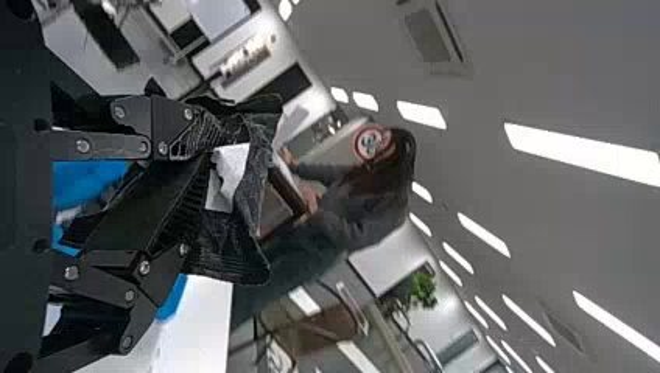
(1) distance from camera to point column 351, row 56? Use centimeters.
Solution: 577.8 cm
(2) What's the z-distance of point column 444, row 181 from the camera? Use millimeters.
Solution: 5672 mm
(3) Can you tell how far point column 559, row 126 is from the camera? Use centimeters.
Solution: 245.3 cm
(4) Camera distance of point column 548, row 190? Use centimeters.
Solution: 317.4 cm
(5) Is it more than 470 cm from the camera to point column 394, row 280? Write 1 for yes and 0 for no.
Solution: 1
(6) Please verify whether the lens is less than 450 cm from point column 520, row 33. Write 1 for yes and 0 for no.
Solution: 1
